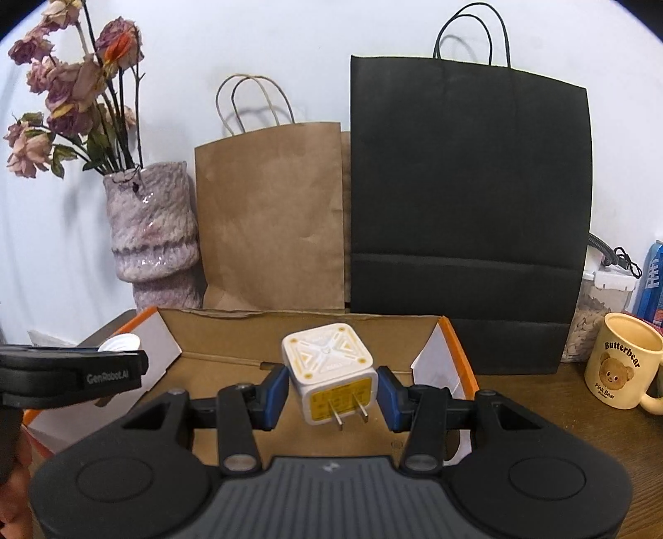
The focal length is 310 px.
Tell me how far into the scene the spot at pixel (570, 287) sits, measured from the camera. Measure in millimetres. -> Roughly 254mm
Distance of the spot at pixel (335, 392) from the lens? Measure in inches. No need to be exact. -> Roughly 5in
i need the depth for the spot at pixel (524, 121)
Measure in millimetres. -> Roughly 211mm
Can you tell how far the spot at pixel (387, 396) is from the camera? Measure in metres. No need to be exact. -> Roughly 0.11m
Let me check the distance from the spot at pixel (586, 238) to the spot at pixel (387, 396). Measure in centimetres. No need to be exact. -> Roughly 28cm
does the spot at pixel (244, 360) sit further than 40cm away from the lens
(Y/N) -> N
